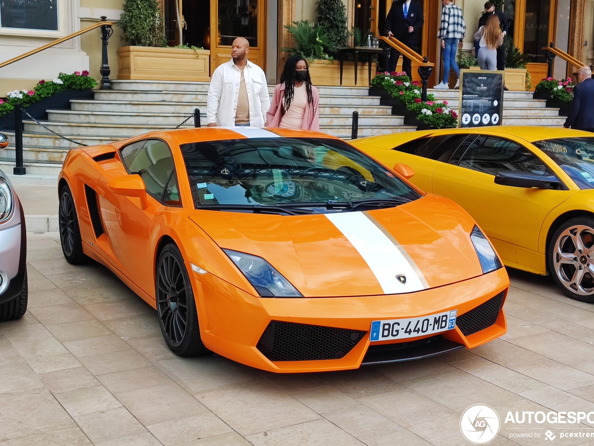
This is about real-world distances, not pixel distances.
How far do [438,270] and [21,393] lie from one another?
2.22 meters

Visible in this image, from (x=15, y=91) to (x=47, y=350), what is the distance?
8.76 m

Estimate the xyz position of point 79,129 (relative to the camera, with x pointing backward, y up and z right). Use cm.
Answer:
(-1133, 148, -346)

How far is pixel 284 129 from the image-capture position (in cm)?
519

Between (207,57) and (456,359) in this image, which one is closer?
(456,359)

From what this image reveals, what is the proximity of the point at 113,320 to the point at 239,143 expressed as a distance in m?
1.44

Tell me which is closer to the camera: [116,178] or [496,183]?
[116,178]

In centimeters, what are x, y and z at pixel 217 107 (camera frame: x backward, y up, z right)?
(-738, 120, -82)

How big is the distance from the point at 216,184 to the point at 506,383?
1993mm

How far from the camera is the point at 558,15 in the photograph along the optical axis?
18.5 metres

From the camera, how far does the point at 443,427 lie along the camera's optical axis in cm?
324

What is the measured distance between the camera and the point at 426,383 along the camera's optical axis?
12.3 ft

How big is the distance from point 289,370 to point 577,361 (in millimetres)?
1756

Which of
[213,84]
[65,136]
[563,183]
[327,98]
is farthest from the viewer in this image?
[327,98]

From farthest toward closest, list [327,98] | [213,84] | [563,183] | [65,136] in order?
1. [327,98]
2. [65,136]
3. [213,84]
4. [563,183]

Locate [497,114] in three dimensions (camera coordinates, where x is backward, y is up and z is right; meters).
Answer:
(-11.32, 1.71, 3.17)

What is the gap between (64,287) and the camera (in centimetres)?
551

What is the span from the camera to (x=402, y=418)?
3332 mm

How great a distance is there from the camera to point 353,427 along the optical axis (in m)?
3.23

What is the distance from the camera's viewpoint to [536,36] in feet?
60.9

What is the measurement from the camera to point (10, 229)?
4.23 meters

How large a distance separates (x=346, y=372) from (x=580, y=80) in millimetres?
7671

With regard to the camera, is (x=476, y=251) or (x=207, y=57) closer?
(x=476, y=251)
